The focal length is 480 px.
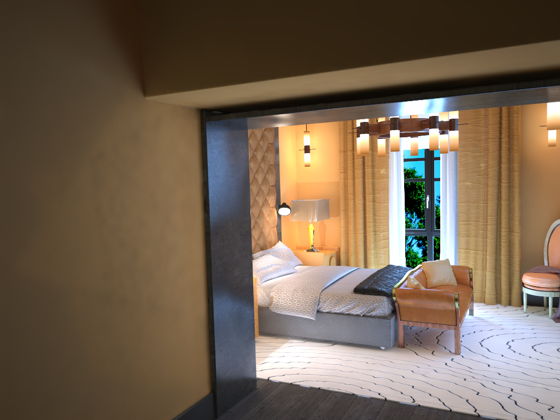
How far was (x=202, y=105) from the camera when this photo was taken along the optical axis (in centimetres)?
320

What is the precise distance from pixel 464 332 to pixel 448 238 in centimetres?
168

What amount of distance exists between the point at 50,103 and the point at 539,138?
5.88 meters

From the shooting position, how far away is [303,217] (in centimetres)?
694

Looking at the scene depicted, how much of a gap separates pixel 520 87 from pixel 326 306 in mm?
3051

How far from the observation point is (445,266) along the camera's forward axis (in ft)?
19.1

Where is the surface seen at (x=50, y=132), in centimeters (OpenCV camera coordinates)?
(-108, -41, 227)

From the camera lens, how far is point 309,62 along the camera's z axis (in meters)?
2.38

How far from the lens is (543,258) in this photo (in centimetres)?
626

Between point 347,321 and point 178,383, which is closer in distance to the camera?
point 178,383

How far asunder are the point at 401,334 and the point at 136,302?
294 centimetres

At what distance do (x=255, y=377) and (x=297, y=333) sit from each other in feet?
4.02

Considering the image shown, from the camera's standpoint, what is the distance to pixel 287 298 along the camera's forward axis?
513cm

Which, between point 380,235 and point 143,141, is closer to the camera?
point 143,141

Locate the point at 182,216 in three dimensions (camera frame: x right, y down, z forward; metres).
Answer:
(-0.64, -0.03, 3.17)

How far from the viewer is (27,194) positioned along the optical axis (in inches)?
85.5

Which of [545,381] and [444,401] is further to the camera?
[545,381]

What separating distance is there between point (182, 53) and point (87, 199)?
0.96 meters

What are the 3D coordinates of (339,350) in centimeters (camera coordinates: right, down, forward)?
(59, 129, 481)

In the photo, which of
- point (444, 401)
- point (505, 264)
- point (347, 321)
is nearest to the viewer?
point (444, 401)

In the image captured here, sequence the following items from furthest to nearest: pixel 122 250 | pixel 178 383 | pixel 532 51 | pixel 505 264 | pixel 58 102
1. pixel 505 264
2. pixel 178 383
3. pixel 122 250
4. pixel 58 102
5. pixel 532 51

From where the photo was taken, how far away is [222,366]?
11.6 feet

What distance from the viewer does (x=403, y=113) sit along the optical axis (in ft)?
10.5
